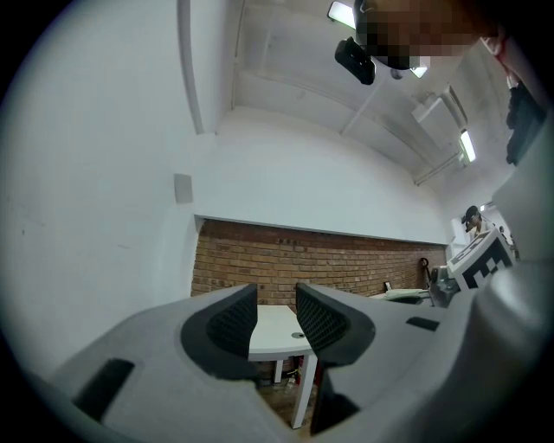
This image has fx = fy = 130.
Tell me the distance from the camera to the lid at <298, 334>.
0.514 m.
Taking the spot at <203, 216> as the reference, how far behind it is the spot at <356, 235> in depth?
0.242 m.
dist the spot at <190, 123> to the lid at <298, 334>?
1.633 m.
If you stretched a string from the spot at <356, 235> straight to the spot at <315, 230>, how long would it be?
0.485 m.
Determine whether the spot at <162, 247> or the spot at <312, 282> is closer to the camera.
The spot at <162, 247>.
